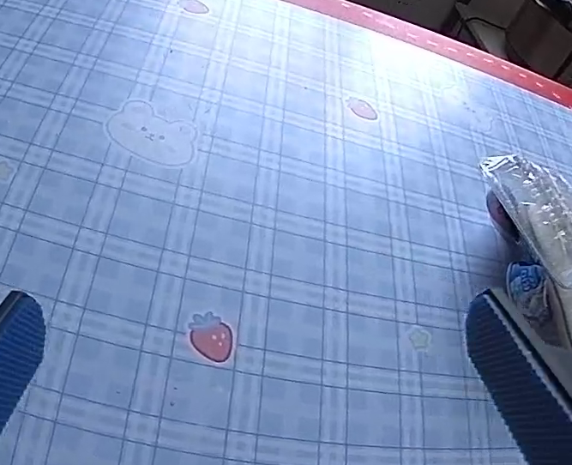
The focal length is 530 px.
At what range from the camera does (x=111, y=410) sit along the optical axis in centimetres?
24.8

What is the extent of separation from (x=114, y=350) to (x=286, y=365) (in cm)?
9.6

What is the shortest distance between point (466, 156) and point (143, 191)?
29.3 cm

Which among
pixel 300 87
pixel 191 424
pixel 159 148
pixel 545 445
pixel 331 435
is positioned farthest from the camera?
pixel 300 87

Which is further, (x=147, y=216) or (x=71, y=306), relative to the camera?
(x=147, y=216)

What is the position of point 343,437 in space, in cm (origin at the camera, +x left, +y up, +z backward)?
(-3.3, -11.6, -28.3)

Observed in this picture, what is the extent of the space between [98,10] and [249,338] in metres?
0.307

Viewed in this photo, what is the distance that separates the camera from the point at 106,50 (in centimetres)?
38.3

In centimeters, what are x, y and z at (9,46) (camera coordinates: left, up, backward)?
(21.5, 13.8, -35.0)

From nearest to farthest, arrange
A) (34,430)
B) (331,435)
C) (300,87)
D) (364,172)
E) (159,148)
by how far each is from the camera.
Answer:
1. (34,430)
2. (331,435)
3. (159,148)
4. (364,172)
5. (300,87)

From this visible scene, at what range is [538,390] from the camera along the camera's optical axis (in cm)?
8.4

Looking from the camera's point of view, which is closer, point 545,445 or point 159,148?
point 545,445

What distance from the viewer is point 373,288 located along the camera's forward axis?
346 millimetres

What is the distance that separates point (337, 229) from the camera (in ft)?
1.197

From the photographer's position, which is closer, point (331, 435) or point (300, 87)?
point (331, 435)

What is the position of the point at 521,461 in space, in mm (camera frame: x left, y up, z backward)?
(-157, -158, -306)

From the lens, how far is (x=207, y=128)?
374mm

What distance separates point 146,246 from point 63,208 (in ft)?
0.185

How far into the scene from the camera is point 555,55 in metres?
1.165

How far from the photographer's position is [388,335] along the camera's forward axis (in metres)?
0.329

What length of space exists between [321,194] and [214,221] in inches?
3.37

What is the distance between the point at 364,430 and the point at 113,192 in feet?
0.683

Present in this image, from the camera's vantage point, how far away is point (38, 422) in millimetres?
230
